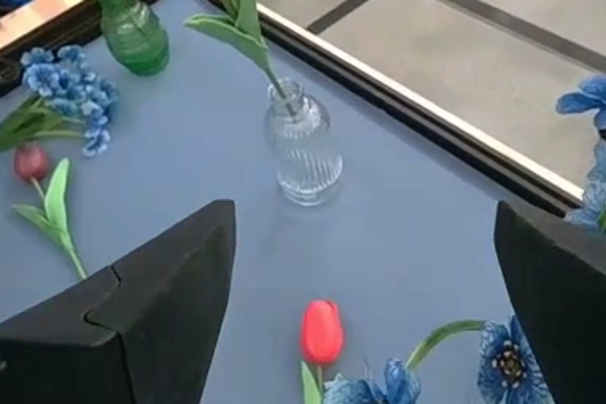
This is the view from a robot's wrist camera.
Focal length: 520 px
[request] To center the gripper on the bloom near 511,379, go left or right?
[reply] Right.
[request] how about the bloom near 511,379, up or down from the tool axis in the gripper cam?
[reply] Down.
[request] What's the distance from my viewpoint to the bloom near 511,379? Say it as you would aloud.
[reply] One hundred forty-seven millimetres.
